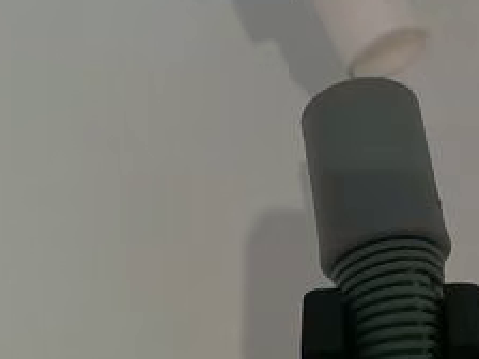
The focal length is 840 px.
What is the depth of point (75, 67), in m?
0.27
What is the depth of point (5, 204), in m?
0.24
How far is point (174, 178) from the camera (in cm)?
26.1
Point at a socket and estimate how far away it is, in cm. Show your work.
Pixel: (368, 165)
Opposite edges: (310, 180), (431, 162)
Span in the image = √((431 − 310)² + (180 − 162)²) = 122 px
Real span ≈ 2.4 cm
Depth = focal length × real span / span in the image = 840 × 2.4 / 122 = 16.5 cm
